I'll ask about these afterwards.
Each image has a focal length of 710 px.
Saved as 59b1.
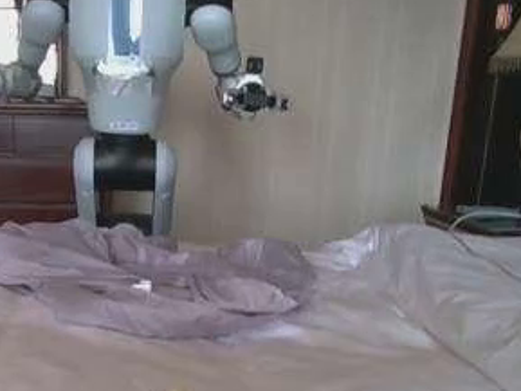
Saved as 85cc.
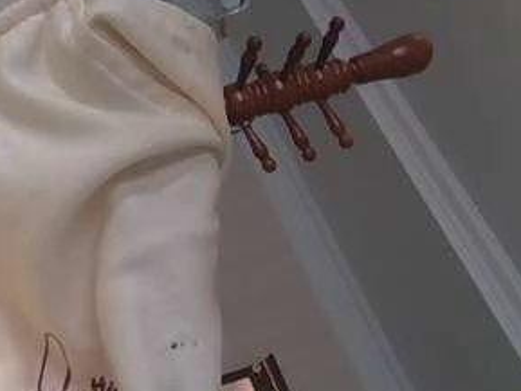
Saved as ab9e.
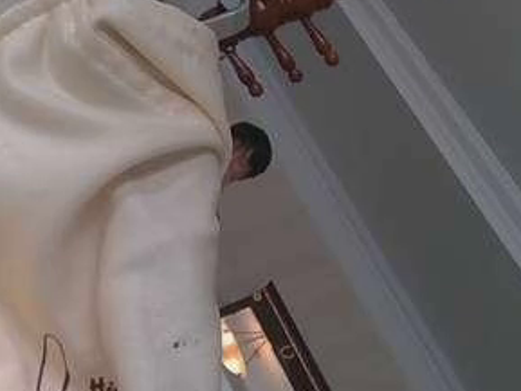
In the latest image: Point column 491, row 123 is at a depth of 10 feet.
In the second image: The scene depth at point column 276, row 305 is 13 feet.
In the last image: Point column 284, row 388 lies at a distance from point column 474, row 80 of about 5 feet.
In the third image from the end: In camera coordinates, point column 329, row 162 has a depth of 12 feet.
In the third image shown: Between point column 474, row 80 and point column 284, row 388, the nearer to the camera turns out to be point column 474, row 80.
